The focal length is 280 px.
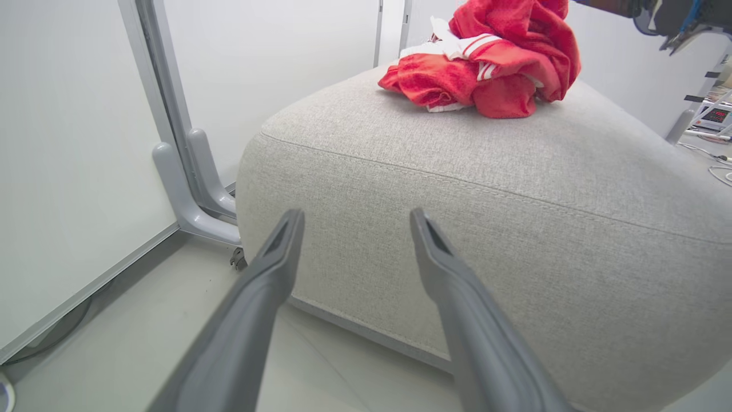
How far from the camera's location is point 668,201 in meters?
0.223

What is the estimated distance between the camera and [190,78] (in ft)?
1.704

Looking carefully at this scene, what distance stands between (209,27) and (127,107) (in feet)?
0.733

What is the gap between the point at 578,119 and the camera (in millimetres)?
319

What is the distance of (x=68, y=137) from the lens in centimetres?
36.3

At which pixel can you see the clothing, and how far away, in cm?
(491,63), 27.5 cm

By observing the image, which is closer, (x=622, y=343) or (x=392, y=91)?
(x=622, y=343)

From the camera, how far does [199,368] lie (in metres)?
0.053

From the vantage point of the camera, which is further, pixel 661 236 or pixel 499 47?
pixel 499 47

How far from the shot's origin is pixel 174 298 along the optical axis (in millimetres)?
507

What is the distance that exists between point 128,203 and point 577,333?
2.122 feet

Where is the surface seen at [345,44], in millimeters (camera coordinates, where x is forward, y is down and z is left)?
(1068, -585, 78)

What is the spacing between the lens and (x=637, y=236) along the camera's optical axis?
0.699 ft

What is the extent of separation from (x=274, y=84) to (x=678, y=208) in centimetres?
79.8

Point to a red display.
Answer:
(715, 115)

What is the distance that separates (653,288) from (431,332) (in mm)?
206

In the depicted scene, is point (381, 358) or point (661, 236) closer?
point (661, 236)

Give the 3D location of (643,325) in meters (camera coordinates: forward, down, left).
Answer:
(0.218, 0.107, -0.230)

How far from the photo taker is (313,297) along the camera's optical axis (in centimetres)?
37.7
